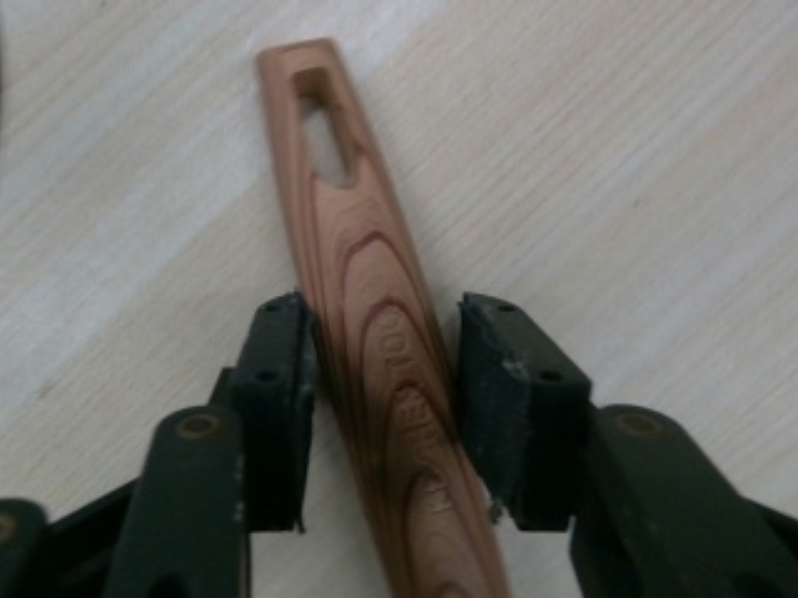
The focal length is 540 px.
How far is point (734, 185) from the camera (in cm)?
11.4
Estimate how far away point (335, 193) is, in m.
0.105
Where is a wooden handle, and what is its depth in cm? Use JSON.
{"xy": [372, 310], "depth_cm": 9.8}
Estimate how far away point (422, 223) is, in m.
0.114
